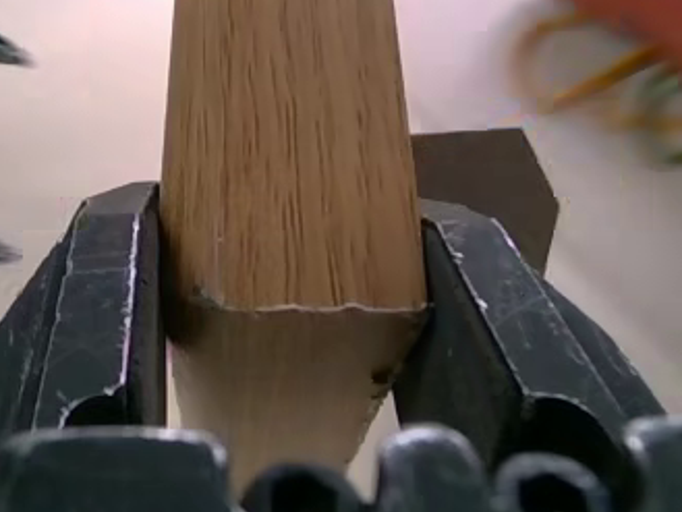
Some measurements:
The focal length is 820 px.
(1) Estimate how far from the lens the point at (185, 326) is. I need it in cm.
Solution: 8.7 centimetres.
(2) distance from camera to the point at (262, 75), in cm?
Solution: 9.1 centimetres.
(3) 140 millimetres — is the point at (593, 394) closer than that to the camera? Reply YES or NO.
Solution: YES.
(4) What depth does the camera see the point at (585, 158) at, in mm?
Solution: 367 millimetres.
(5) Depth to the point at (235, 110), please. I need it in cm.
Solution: 8.9 centimetres.
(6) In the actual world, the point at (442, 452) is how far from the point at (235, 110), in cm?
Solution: 4.4 centimetres.
